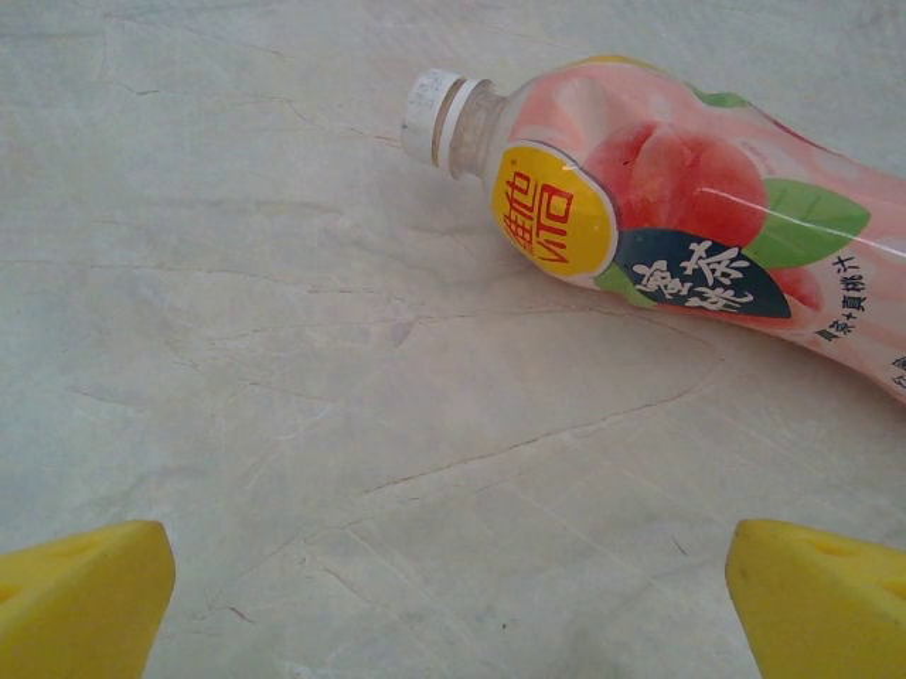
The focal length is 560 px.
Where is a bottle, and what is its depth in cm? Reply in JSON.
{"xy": [653, 190], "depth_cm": 13.9}
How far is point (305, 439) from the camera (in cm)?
15.4
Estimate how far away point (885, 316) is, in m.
0.135
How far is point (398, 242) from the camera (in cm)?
19.8
